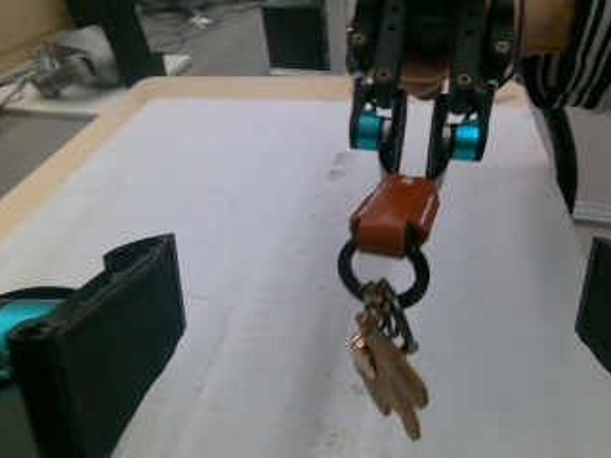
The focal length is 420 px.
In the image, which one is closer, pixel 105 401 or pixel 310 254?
pixel 105 401

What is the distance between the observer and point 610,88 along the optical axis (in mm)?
289

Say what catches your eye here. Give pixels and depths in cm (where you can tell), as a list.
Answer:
- brown leather sleeve [394, 216]: 11.6 cm
- black ring [384, 273]

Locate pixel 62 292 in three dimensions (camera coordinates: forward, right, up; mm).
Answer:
(308, -172, -46)

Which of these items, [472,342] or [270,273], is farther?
[270,273]

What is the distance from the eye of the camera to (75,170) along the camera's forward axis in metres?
0.481

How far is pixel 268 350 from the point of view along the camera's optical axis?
11.21 inches

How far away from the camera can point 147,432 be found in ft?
0.837

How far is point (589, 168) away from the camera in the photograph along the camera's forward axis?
1297mm

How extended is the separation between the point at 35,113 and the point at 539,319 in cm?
254.4

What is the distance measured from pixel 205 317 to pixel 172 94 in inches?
17.86

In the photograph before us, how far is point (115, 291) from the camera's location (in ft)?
0.223

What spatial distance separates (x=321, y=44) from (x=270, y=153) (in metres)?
1.777

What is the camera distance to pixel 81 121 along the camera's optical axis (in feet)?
6.934

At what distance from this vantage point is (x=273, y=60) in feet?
7.271

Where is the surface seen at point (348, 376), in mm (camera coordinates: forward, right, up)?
(263, 28, -95)

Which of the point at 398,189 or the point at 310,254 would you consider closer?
the point at 398,189

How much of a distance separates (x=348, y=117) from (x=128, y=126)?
0.279 metres
